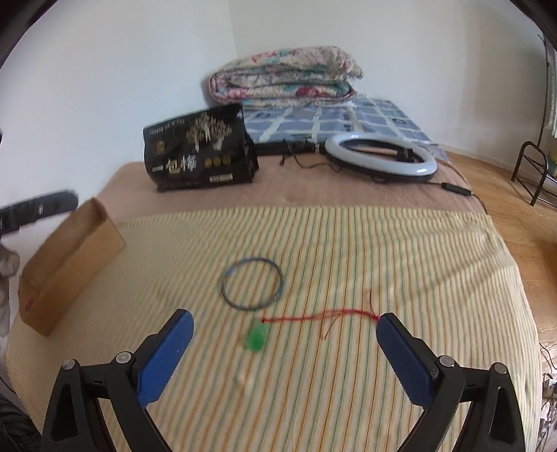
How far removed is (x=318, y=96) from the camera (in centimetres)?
94.1

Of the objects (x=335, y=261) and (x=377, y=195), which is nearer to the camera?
(x=335, y=261)

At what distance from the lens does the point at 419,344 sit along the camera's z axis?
6.6 centimetres

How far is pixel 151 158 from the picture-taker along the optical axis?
0.412 meters

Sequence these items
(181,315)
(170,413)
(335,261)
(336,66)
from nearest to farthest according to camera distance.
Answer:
(181,315), (170,413), (335,261), (336,66)

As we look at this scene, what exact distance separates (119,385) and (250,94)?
117.6cm

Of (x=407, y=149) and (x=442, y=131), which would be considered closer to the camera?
(x=407, y=149)

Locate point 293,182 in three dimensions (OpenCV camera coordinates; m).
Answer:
(0.026, -0.078, 0.399)

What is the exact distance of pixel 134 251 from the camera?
30.7cm

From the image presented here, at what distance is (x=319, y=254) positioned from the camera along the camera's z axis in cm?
25.7

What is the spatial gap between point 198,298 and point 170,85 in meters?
0.960

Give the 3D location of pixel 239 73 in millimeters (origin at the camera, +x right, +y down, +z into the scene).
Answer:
(-194, -758, 909)

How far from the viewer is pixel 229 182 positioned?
1.358ft

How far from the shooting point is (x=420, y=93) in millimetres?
1096

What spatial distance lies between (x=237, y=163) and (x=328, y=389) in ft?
1.203

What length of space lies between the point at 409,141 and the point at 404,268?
546 mm

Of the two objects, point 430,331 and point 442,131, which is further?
point 442,131

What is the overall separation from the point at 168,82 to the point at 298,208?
894mm

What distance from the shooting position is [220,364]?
17.3 cm

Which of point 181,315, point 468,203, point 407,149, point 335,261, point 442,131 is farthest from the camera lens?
point 442,131

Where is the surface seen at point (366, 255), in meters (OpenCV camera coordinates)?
(0.101, 0.033, 0.245)

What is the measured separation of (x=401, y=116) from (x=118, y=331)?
1.189 m

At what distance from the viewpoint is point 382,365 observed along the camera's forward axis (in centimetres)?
15.3
